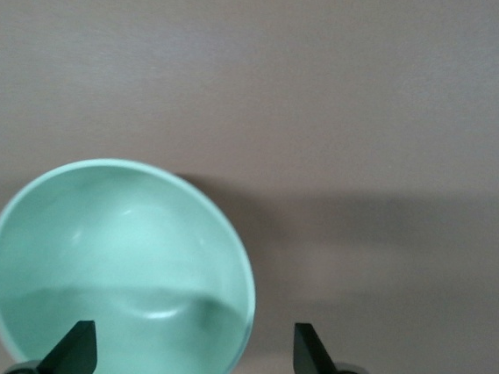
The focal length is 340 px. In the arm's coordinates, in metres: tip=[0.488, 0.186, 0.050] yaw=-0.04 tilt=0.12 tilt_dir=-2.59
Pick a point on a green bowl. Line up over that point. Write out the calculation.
Green bowl: pixel (111, 242)
Spot straight below the gripper: (208, 295)
Gap right in the picture ≈ -0.060 m
Gap up in the picture ≈ 0.030 m
Picture right, in the arm's axes = (cos(yaw), sin(yaw)) = (cos(-0.04), sin(-0.04)) = (0.999, -0.040)
Picture up, in the arm's axes = (-sin(yaw), cos(yaw)) = (0.040, 0.999)
Move = gap right * picture right + gap up * picture up = -0.060 * (0.999, -0.040) + 0.030 * (0.040, 0.999) = (-0.059, 0.032) m
New position = tip + move = (0.488, 0.186) + (-0.059, 0.032) = (0.429, 0.218) m
Length of the move = sqrt((-0.059)^2 + 0.032^2) = 0.067 m
Lined up to begin with (within 0.02 m)? 0.067 >= 0.02, so no
